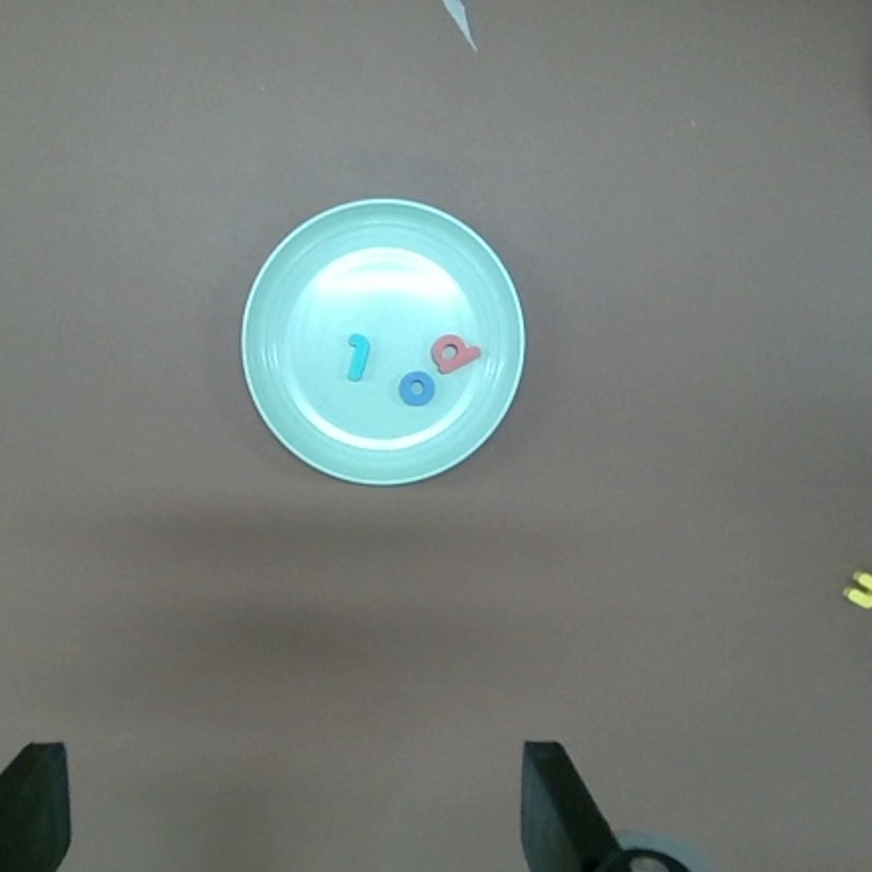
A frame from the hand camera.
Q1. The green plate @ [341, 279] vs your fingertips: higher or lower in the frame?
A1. higher

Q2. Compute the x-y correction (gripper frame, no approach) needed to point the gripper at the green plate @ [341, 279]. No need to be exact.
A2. 1cm right, 16cm up

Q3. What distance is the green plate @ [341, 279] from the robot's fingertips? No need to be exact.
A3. approx 44cm

